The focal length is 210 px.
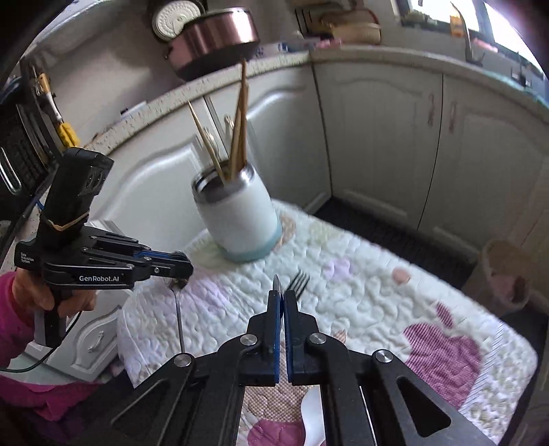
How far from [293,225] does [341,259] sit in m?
0.101

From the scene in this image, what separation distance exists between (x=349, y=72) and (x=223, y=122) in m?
0.451

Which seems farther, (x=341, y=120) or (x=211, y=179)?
(x=341, y=120)

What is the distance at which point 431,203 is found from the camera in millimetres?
635

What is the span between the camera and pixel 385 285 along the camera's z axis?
0.758 ft

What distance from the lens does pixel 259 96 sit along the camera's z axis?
19.78 inches

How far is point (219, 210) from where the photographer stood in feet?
0.801

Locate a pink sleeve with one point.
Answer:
(21, 395)

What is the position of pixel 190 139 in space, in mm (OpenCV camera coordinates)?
(-206, -249, 436)

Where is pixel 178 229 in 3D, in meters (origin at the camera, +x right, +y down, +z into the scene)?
(-0.260, -0.037, 0.521)

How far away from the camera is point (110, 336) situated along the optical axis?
0.448 metres

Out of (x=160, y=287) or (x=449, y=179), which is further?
(x=449, y=179)

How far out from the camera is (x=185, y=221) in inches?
20.72

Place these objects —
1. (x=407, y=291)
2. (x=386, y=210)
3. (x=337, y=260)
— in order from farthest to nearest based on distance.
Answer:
(x=386, y=210)
(x=337, y=260)
(x=407, y=291)

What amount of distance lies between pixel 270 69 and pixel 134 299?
25.97 inches

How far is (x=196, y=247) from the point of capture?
36.1 cm

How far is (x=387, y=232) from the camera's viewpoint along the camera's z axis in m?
0.879

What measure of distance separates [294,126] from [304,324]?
2.352 ft
